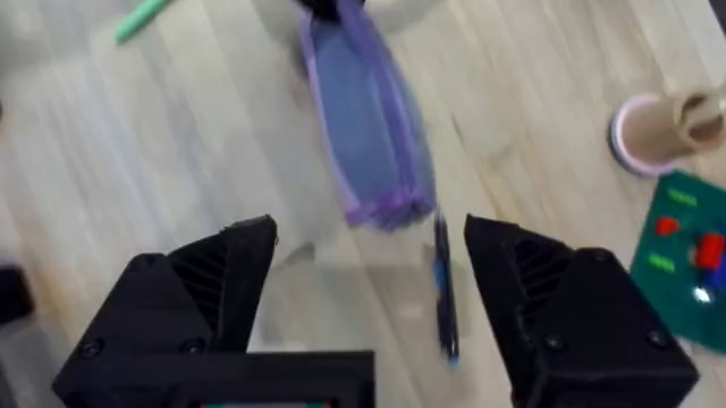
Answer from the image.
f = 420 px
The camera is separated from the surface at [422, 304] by 387 mm.
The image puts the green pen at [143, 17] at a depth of 379 mm.
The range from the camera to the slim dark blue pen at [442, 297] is 385 mm.
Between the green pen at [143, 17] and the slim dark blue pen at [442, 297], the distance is 377 mm.
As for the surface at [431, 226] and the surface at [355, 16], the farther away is the surface at [431, 226].
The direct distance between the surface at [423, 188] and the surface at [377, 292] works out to 118 mm.
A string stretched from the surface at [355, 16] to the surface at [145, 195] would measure 241 mm.
